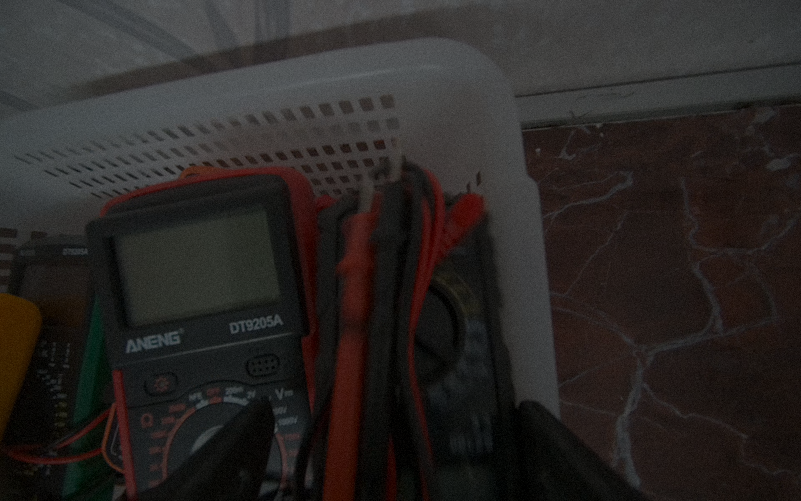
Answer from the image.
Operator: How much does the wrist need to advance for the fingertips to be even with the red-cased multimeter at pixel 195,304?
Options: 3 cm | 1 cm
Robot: 3 cm
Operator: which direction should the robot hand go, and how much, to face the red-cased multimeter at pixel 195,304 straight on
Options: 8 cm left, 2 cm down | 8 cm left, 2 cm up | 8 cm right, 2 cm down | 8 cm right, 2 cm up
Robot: 8 cm left, 2 cm up
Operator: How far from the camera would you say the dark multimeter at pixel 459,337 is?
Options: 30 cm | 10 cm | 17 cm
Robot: 10 cm
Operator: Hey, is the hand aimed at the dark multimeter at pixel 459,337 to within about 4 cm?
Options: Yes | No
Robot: Yes
